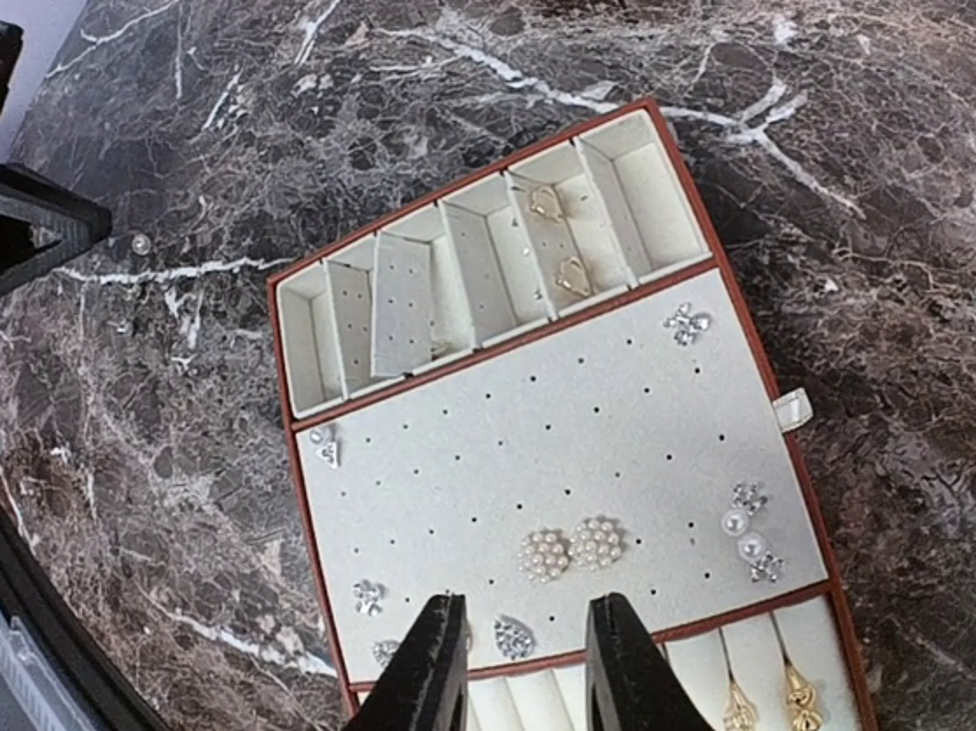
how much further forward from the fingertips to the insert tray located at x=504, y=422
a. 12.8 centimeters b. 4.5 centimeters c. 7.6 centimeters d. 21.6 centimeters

c.

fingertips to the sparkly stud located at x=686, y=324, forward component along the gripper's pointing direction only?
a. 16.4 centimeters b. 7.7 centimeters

b.

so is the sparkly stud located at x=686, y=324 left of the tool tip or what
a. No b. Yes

a.

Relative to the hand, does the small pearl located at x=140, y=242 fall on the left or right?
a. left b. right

a.

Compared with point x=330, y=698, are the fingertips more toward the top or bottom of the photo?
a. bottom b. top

b.

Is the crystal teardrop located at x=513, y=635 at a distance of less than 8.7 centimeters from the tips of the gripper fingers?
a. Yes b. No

a.

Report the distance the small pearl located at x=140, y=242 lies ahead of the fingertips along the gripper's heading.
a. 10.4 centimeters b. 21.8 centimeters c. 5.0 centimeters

b.

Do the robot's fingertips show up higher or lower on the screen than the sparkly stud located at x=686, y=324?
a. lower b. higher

a.

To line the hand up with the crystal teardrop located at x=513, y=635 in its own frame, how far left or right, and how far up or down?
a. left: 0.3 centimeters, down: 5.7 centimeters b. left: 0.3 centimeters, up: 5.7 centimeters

a.

